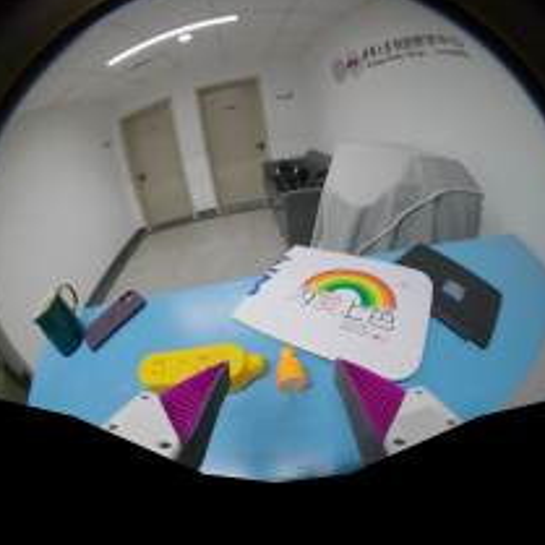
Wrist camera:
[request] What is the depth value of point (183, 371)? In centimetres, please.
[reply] 24
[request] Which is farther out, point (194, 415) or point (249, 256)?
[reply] point (249, 256)
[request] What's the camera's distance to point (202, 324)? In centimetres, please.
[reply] 36
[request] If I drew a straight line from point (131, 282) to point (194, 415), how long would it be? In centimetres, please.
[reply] 259
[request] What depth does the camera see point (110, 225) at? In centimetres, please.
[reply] 250
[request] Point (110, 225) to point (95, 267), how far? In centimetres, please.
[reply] 75
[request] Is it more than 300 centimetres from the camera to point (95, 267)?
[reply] No
